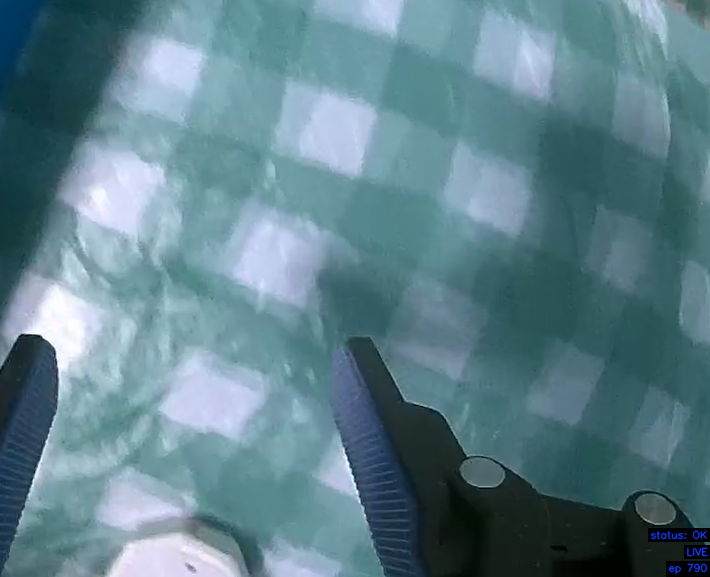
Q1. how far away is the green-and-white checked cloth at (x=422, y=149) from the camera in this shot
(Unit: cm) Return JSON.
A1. {"value_cm": 23.7}

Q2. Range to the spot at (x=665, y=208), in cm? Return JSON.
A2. {"value_cm": 25.6}

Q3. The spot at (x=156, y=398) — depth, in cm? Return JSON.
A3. {"value_cm": 22.8}

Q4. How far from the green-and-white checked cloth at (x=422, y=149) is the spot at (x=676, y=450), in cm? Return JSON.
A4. {"value_cm": 19.0}

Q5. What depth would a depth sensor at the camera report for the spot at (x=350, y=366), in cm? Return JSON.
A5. {"value_cm": 11.2}

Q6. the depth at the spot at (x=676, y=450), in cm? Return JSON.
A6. {"value_cm": 26.6}

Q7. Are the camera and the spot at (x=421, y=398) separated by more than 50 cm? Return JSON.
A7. {"value": false}

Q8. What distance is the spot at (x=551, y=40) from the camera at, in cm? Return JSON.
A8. {"value_cm": 24.3}

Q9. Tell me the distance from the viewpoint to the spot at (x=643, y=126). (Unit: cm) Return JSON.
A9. {"value_cm": 25.2}

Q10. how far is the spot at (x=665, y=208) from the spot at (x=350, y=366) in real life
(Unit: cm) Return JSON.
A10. {"value_cm": 20.7}

